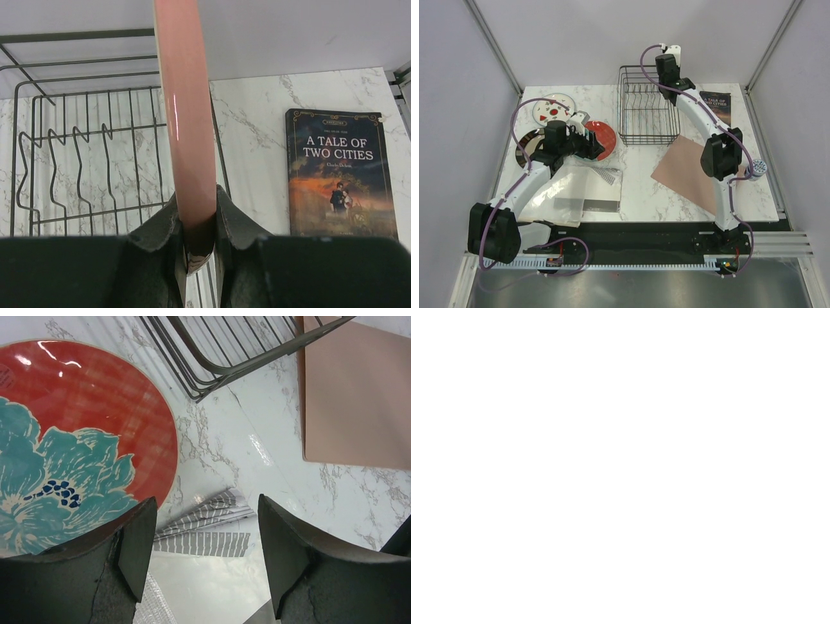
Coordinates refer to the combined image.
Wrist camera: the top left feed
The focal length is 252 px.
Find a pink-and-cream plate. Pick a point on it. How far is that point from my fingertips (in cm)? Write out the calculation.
Where the fingertips would meet: at (200, 189), depth ~ 14.9 cm
Pink-and-cream plate: at (182, 115), depth ~ 8.1 cm
Forward = object depth - fingertip depth = 8.1 - 14.9 = -6.8 cm
Right of the fingertips ~ -0.5 cm
Down from the fingertips ~ -3.3 cm
Total distance = sqrt(forward**2 + right**2 + down**2) = sqrt((-6.8)**2 + (-0.5)**2 + (-3.3)**2) = 7.6 cm
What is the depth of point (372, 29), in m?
0.350
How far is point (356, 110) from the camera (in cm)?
42.7
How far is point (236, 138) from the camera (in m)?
0.388
